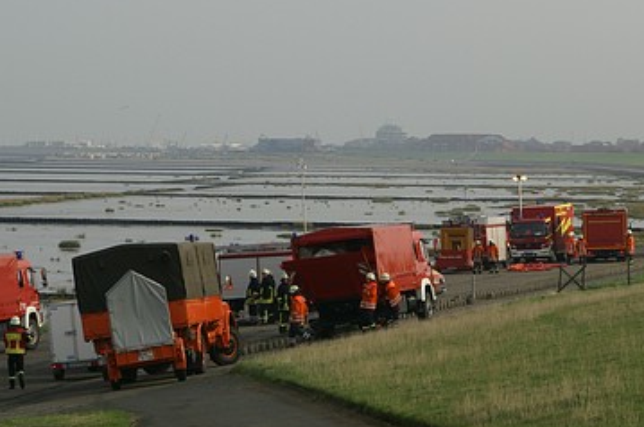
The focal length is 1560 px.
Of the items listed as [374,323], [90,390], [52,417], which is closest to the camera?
[52,417]

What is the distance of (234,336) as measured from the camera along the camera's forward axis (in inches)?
1591

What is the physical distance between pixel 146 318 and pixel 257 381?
3492 mm

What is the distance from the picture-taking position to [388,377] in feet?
93.4

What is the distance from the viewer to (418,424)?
72.2 ft

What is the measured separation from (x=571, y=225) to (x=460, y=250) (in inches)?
328

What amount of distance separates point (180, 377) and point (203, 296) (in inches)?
105

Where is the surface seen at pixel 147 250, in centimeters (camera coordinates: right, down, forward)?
(-398, 85, 3605)

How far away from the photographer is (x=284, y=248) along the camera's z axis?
55.2 meters

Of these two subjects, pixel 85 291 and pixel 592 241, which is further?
pixel 592 241

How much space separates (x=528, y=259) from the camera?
250 ft

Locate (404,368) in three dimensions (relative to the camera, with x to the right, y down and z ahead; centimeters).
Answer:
(157, 295, 2967)

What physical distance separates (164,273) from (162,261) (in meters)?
0.31

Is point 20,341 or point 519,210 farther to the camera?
point 519,210

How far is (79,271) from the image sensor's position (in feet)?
117

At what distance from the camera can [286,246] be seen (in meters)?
56.5

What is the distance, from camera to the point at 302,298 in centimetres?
4211

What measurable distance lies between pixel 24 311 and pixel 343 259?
1413 cm

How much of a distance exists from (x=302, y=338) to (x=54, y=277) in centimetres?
3597

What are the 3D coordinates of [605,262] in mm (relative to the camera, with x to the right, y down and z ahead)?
(13807, 2398, 75659)

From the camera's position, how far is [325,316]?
44383 millimetres

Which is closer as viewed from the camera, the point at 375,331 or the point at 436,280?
the point at 375,331

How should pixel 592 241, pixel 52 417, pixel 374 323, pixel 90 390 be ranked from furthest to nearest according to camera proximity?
1. pixel 592 241
2. pixel 374 323
3. pixel 90 390
4. pixel 52 417
